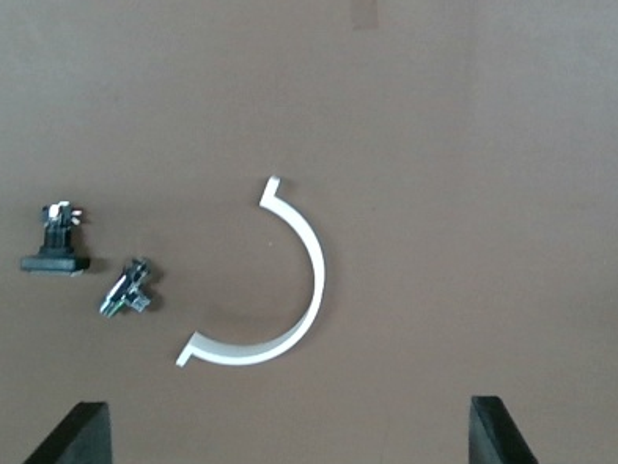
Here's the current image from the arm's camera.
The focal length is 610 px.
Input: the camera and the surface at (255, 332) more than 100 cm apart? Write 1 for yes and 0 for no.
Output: 0
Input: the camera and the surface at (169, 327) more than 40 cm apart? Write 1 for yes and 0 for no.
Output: 1
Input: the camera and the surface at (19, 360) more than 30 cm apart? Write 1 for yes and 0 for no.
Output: 1
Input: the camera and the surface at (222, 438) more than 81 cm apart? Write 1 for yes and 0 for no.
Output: 0
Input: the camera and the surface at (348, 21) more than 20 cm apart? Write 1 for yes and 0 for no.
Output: 1
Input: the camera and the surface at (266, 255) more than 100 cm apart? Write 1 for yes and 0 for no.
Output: 0
